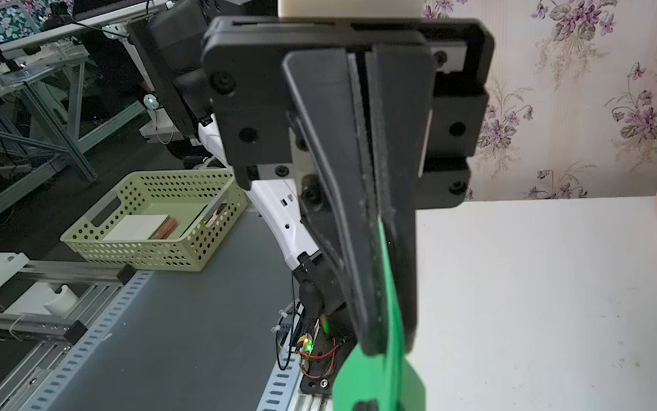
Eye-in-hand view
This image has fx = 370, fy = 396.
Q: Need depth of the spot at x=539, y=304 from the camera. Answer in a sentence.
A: The depth is 48.0 cm.
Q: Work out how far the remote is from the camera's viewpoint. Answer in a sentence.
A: I don't see the remote anywhere in the frame.
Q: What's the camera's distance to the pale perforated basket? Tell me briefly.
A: Around 69.9 cm.
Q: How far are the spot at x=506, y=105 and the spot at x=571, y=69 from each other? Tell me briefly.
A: ~10.6 cm
